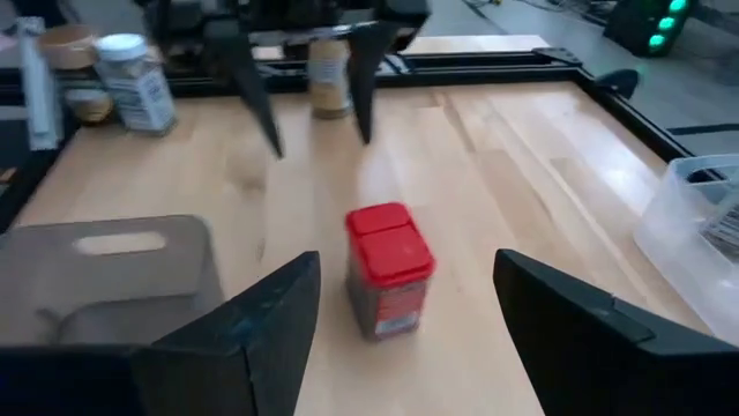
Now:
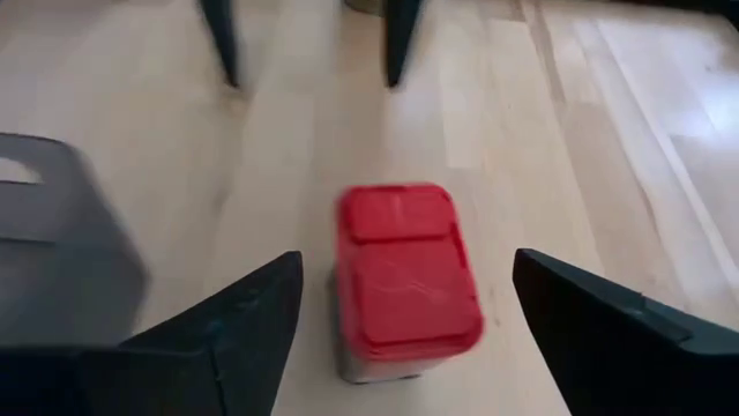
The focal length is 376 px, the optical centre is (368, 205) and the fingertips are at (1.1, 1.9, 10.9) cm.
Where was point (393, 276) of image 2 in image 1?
[383, 247]
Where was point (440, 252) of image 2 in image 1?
[405, 232]
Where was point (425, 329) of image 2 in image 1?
[405, 266]
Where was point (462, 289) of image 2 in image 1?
[420, 247]
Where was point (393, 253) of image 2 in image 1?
[380, 236]
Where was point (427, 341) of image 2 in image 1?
[408, 272]
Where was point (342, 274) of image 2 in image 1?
[354, 254]
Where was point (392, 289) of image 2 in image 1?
[383, 253]
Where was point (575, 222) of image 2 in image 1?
[496, 222]
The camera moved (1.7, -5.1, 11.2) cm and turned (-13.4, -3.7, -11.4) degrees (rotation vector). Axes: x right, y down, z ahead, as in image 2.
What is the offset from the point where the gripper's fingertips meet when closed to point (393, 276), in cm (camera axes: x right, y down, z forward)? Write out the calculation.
Match in image 1: (383, 247)
Lens distortion: small
Corrected for the turn = (383, 247) rotated by (13.4, 3.7, 11.4) degrees = (408, 164)
Parallax in y = 164 - 276 = -112 px
Pixels from centre = 164 - 205 = -41 px
Depth = (focal length × move down - pixels from centre × move ahead) / parallax = (376 × (-5.1) - (-41) × 11.2) / (-112) = (-1917.6 - (-459.2)) / (-112) = -1458.4 / (-112) = 13.0 cm
Right of the camera = (x - centre x) × depth / focal length = (393 - 368) × 13.0 / 376 = 0.9 cm
Down from the camera = (y - centre y) × depth / focal length = (276 - 205) × 13.0 / 376 = 2.5 cm
From the fingertips = (right, down, depth) - fingertips = (0.9, 2.5, 13.0) - (1.1, 1.9, 10.9) = (-0.2, 0.6, 2.1) cm
Would closing now pinch that exact spot? no
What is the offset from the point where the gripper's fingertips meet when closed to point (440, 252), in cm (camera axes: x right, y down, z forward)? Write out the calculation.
Match in image 1: (405, 232)
Lens distortion: small
Corrected for the turn = (405, 232) rotated by (13.4, 3.7, 11.4) degrees = (433, 153)
Parallax in y = 153 - 252 = -99 px
Pixels from centre = 153 - 205 = -52 px
Depth = (focal length × move down - pixels from centre × move ahead) / parallax = (376 × (-5.1) - (-52) × 11.2) / (-99) = (-1917.6 - (-582.4)) / (-99) = -1335.2 / (-99) = 13.5 cm
Right of the camera = (x - centre x) × depth / focal length = (440 - 368) × 13.5 / 376 = 2.6 cm
Down from the camera = (y - centre y) × depth / focal length = (252 - 205) × 13.5 / 376 = 1.7 cm
From the fingertips = (right, down, depth) - fingertips = (2.6, 1.7, 13.5) - (1.1, 1.9, 10.9) = (1.5, -0.2, 2.6) cm
Would closing now pinch that exact spot? no
